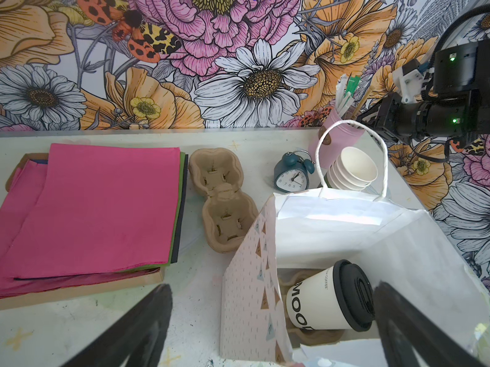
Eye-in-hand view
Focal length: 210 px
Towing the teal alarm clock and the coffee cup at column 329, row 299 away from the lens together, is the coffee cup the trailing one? yes
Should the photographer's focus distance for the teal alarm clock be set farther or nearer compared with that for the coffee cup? farther
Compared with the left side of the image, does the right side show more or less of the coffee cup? more
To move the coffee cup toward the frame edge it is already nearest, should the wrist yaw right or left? left
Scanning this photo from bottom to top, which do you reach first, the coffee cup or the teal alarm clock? the coffee cup
